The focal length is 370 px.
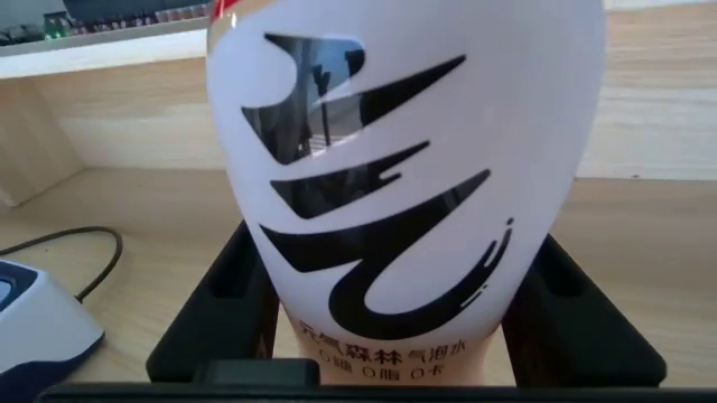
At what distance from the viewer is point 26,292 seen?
0.232 metres

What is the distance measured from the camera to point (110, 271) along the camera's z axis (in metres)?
0.327

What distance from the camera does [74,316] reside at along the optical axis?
0.253m

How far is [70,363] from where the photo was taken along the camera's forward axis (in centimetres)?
24.9

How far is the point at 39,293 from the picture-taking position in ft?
0.773
